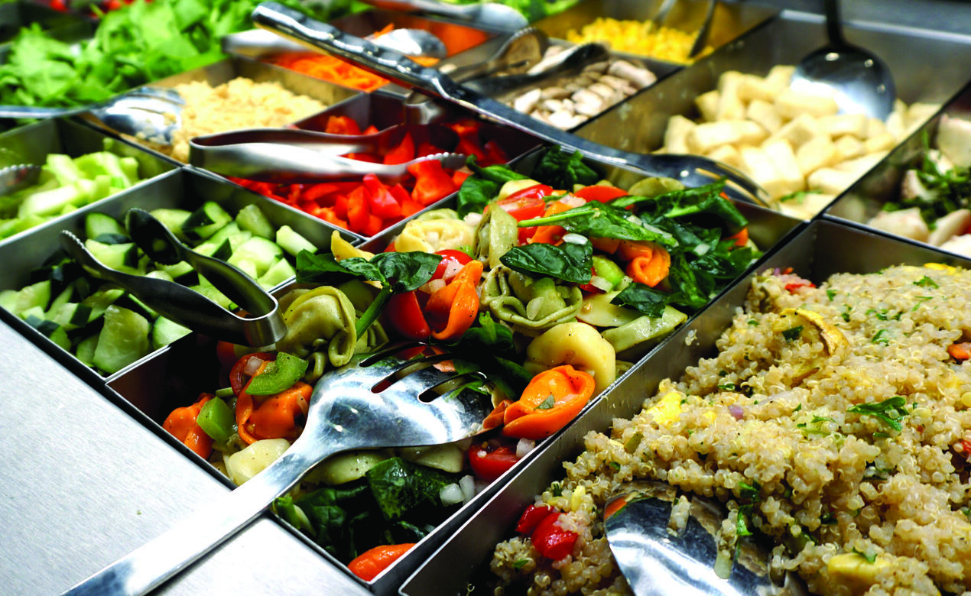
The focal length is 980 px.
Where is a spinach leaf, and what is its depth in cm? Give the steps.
Position in the image: (604, 225)
Edge pixels: (521, 222), (674, 238)
Size in pixels = √((674 − 521)² + (238 − 222)²) = 154 px
True size ≈ 8.4 cm
Distance from the camera = focal length × true size ÷ size in pixels = 980 × 8.4 ÷ 154 = 53.5 cm
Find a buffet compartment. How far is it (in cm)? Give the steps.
Position in the image: (392, 117)
Edge pixels: (244, 183), (532, 137)
Size in pixels = √((532 − 244)² + (183 − 137)²) = 292 px
True size ≈ 21.1 cm
Distance from the camera = focal length × true size ÷ size in pixels = 980 × 21.1 ÷ 292 = 70.8 cm
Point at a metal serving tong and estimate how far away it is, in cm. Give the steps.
Position in the image: (303, 155)
Edge pixels: (189, 153), (464, 157)
Size in pixels = √((464 − 189)² + (157 − 153)²) = 275 px
True size ≈ 17.4 cm
Distance from the camera = focal length × true size ÷ size in pixels = 980 × 17.4 ÷ 275 = 62.0 cm
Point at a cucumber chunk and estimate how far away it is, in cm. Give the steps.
Position in the image: (121, 340)
Edge pixels: (106, 372), (134, 312)
Size in pixels = √((134 − 106)² + (372 − 312)²) = 66 px
True size ≈ 3.6 cm
Distance from the camera = focal length × true size ÷ size in pixels = 980 × 3.6 ÷ 66 = 53.5 cm
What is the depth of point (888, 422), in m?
0.439
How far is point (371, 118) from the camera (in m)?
0.755
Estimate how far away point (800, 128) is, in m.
0.744
